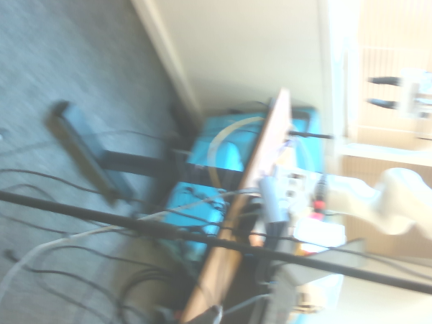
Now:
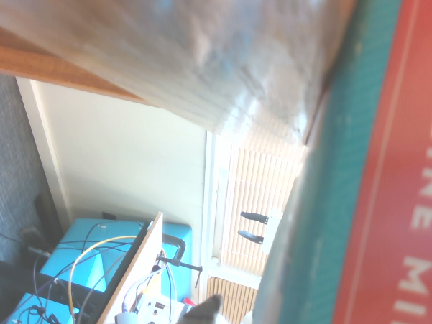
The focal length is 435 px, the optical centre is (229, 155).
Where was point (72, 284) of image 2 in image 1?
[212, 167]
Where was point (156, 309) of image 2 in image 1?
[293, 180]
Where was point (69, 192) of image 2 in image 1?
[197, 95]
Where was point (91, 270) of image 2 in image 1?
[228, 157]
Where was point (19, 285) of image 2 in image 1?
[170, 176]
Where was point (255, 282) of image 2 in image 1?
[392, 154]
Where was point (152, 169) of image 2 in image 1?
[266, 56]
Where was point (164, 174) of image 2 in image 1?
[280, 58]
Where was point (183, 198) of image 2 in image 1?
[303, 80]
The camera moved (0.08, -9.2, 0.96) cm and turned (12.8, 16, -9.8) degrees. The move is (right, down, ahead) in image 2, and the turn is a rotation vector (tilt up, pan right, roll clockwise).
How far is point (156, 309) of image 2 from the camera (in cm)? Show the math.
Match in image 1: (293, 180)
Lens distortion: small
Corrected for the turn = (293, 180) rotated by (-12.8, -16, 9.8) degrees = (157, 281)
Disparity in y = 281 - 309 = -28 px
Pixels from centre = 281 - 155 = 126 px
Depth = (focal length * move down - pixels from centre * move ahead) / disparity = (435 * (-9.2) - 126 * 0.96) / (-28) = (-4002 - 120.96) / (-28) = -4122.96 / (-28) = 147.2 cm
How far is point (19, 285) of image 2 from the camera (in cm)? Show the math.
Match in image 1: (170, 176)
Lens distortion: small
Corrected for the turn = (170, 176) rotated by (-12.8, -16, 9.8) degrees = (21, 259)
Disparity in y = 259 - 285 = -26 px
Pixels from centre = 259 - 155 = 104 px
Depth = (focal length * move down - pixels from centre * move ahead) / disparity = (435 * (-9.2) - 104 * 0.96) / (-26) = (-4002 - 99.84) / (-26) = -4101.84 / (-26) = 157.8 cm
